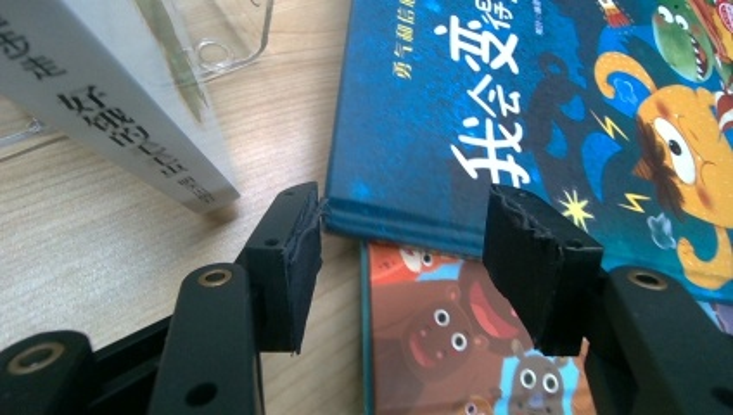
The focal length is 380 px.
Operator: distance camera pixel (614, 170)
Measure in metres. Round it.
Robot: ~0.17 m
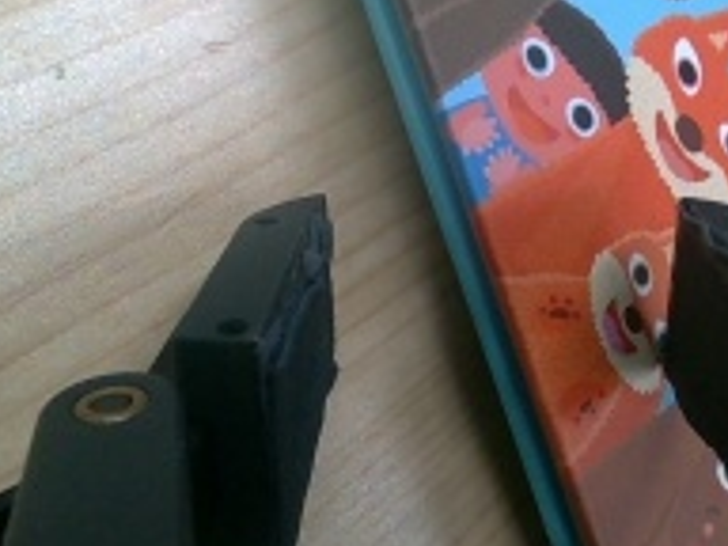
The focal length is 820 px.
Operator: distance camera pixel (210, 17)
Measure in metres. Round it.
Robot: ~0.11 m
